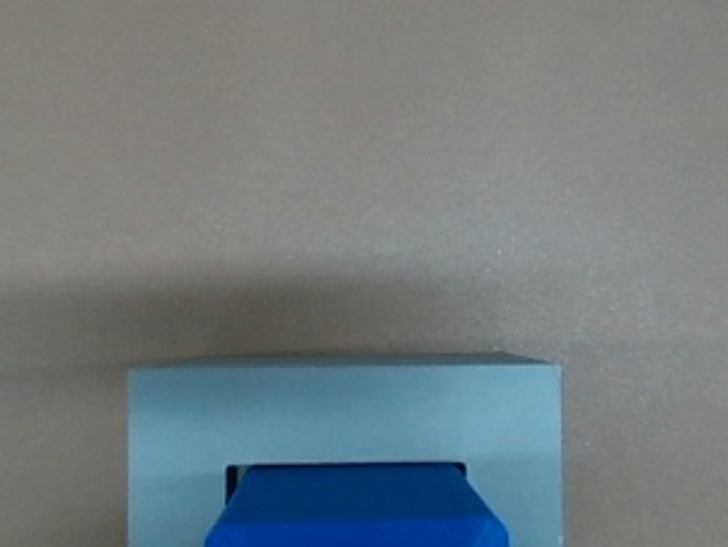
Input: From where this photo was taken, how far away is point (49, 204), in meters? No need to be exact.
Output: 0.28 meters.
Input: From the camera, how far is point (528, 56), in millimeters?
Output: 280 millimeters.
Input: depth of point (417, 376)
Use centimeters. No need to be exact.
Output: 21 centimeters.
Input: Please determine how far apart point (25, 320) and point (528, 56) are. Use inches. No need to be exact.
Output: 7 inches.
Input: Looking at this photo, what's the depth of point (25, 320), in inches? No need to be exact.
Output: 11 inches.
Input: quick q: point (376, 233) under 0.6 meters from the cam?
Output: Yes.
